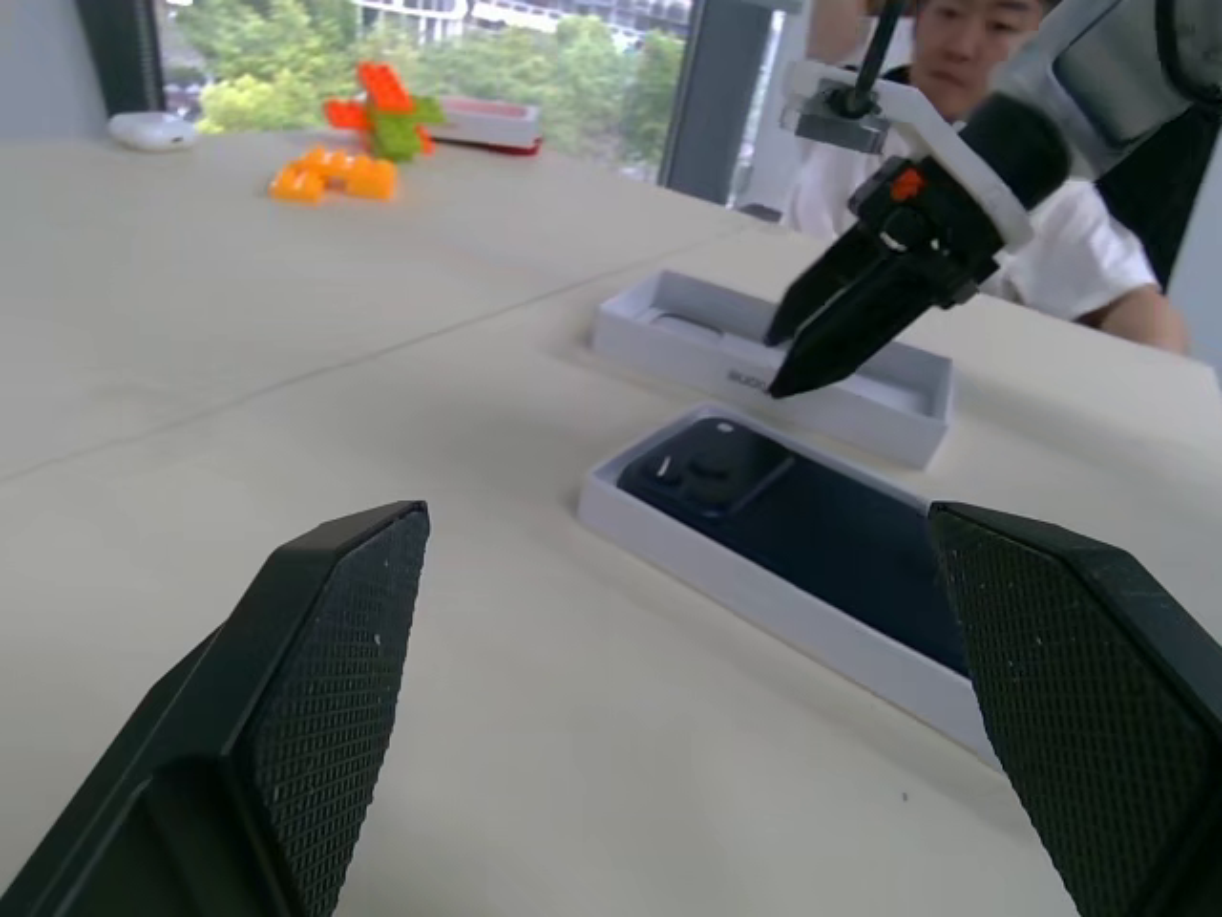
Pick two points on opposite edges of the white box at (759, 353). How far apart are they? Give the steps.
Physical span ≈ 17.9 cm
Edge pixels: (609, 300), (949, 420)
Span in the image = sqrt((949 - 609)^2 + (420 - 300)^2) = 361 px
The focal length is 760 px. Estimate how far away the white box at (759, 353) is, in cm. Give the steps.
Depth = focal length * physical span / span in the image = 760 * 17.9 / 361 = 37.7 cm
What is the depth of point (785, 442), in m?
0.305
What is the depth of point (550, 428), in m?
0.321
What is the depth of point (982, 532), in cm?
9.0
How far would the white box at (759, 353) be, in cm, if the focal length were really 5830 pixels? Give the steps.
Depth = focal length * physical span / span in the image = 5830 * 17.9 / 361 = 289.1 cm
